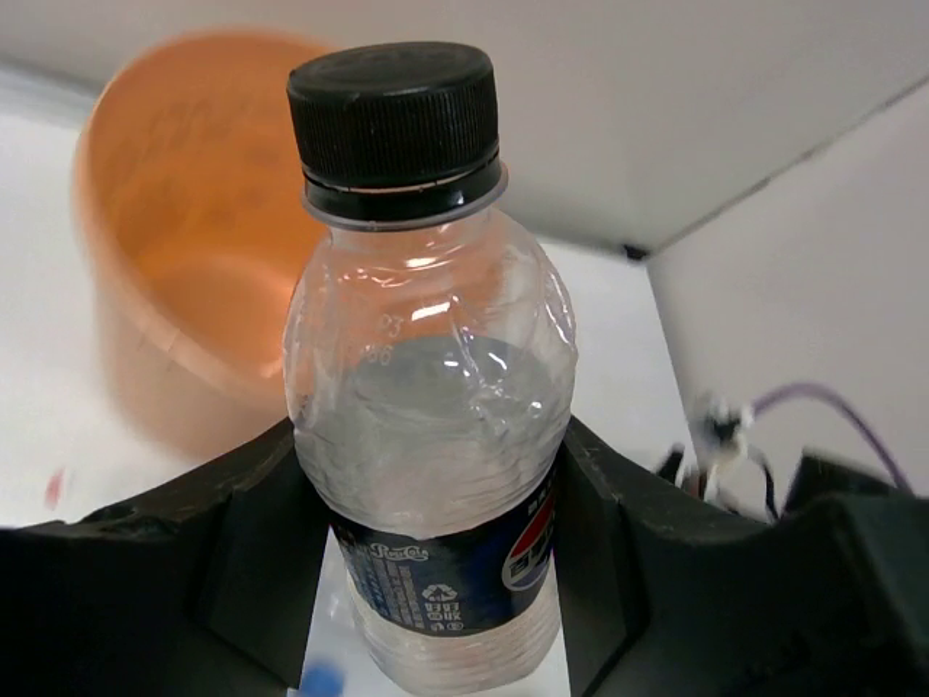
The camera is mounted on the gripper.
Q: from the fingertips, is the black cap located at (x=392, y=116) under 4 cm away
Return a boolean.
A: false
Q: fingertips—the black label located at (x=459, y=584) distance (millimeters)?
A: 48
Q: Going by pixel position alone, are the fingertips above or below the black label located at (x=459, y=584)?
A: above
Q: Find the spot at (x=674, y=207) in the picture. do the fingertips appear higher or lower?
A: lower
